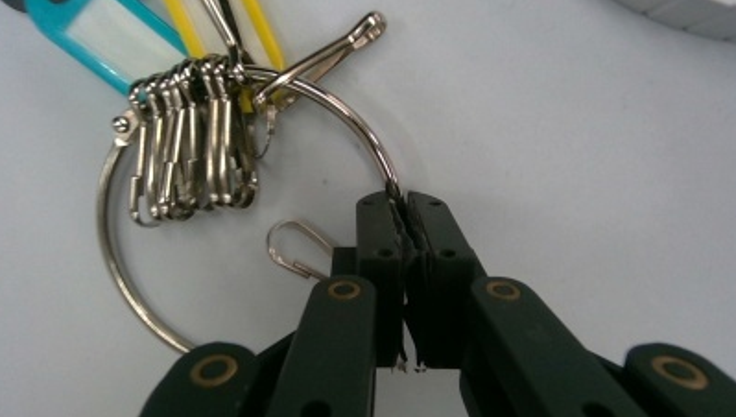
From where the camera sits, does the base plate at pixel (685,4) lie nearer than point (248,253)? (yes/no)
Yes
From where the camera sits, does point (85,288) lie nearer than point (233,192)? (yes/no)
No
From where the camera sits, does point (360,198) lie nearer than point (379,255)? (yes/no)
No
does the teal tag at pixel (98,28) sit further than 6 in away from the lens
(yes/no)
No
